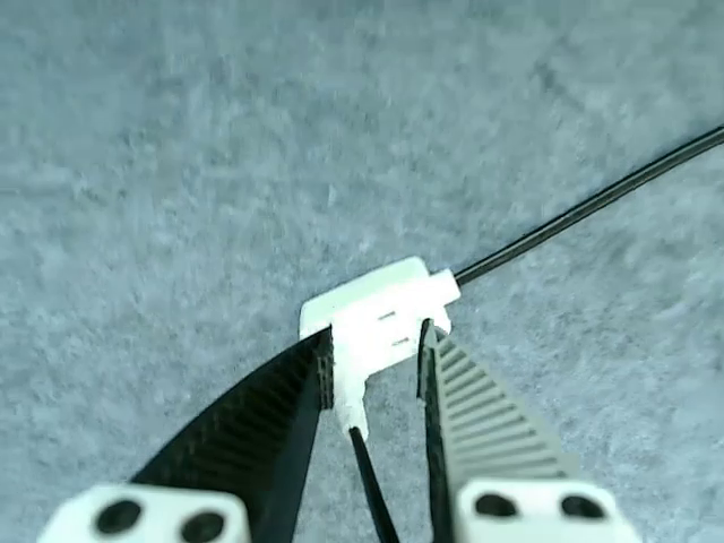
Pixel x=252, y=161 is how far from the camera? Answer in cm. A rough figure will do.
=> 17 cm
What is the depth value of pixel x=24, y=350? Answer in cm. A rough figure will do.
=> 20 cm
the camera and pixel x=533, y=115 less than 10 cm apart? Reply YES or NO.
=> NO
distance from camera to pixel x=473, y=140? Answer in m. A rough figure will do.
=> 0.17 m
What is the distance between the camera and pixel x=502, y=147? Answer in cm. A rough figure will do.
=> 17 cm
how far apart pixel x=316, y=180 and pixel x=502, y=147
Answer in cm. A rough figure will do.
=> 6 cm
